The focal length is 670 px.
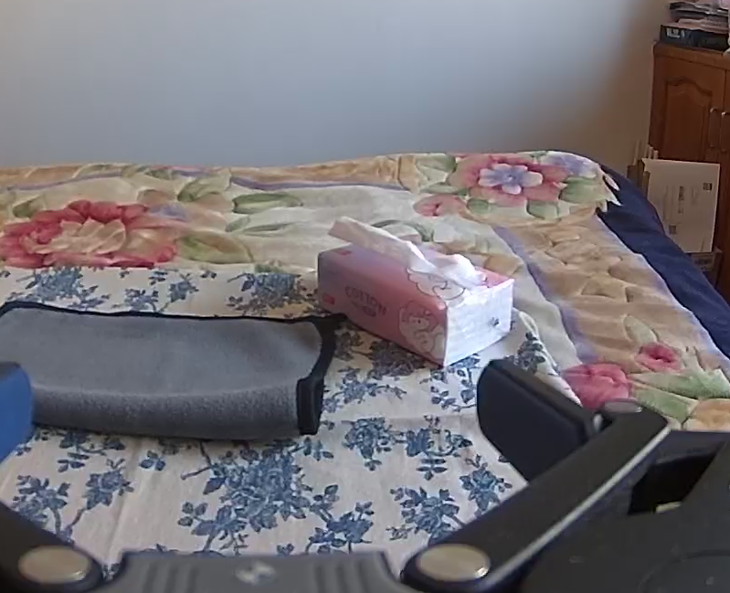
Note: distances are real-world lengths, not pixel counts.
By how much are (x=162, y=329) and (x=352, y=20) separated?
4.414 ft

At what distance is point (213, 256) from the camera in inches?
31.15

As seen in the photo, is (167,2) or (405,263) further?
(167,2)

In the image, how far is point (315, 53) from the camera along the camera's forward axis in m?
1.683

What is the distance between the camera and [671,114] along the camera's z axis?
5.561 feet

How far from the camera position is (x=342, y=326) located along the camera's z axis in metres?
0.589

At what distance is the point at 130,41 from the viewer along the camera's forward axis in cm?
162.7

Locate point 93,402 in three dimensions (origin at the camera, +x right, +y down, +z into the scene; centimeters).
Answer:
(-17.3, 7.3, 41.2)

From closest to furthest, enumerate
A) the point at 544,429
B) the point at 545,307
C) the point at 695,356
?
the point at 544,429 → the point at 695,356 → the point at 545,307

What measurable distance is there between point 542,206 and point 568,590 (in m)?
0.947

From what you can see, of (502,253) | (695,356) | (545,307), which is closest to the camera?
(695,356)

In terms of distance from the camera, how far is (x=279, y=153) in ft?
5.849

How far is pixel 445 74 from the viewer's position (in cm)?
173.2

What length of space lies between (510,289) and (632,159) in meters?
1.523

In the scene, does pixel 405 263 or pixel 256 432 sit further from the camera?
pixel 405 263

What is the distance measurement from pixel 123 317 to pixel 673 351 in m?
0.503

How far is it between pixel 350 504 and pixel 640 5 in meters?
1.787

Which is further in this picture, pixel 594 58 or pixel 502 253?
pixel 594 58

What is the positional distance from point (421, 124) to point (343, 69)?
10.16 inches

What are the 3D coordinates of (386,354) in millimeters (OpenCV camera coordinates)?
(17, 47, 548)

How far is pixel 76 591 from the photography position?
0.054 meters

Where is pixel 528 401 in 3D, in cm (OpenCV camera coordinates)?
(2.8, 1.8, 11.2)

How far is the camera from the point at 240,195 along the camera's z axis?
3.203 feet
